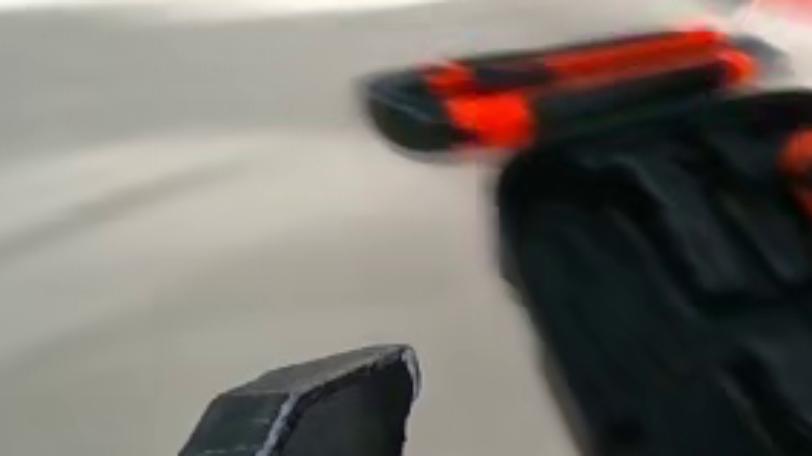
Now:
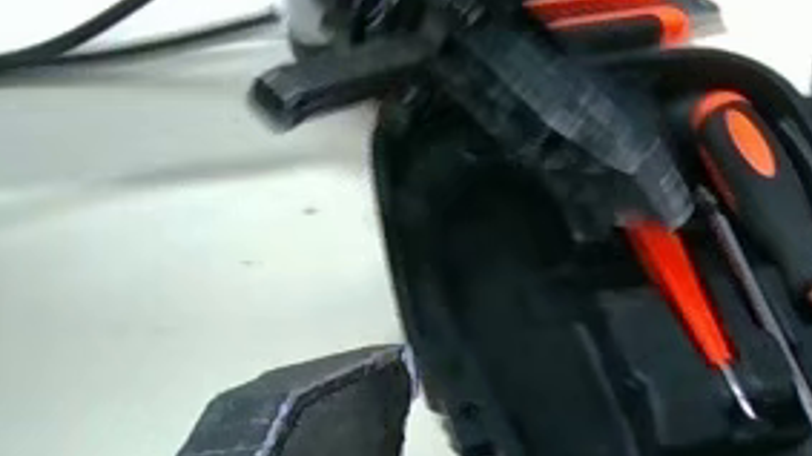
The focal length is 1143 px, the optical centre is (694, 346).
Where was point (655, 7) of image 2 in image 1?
[720, 53]
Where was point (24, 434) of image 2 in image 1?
out of view
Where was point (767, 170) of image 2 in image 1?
out of view
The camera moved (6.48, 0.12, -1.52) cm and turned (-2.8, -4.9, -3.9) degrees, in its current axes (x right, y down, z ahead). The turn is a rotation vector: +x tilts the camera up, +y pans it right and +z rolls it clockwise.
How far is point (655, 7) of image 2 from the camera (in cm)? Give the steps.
Same point in image 1: (720, 53)
Lens distortion: small
Without the rotation = (720, 53) rotated by (2.8, 4.9, 3.9) degrees = (841, -4)
Disparity in x = 841 - 655 = 186 px
Pixels from centre = 841 - 694 = 147 px
Depth = (focal length * move right - pixels from centre * move ahead) / disparity = (1143 * 6.48 - 147 * (-1.52)) / 186 = (7406.64 - (-223.44)) / 186 = 7630.08 / 186 = 41.0 cm
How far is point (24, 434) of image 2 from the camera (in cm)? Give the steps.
Same point in image 1: out of view, so can't triangulate
Depth ~ 26.7 cm
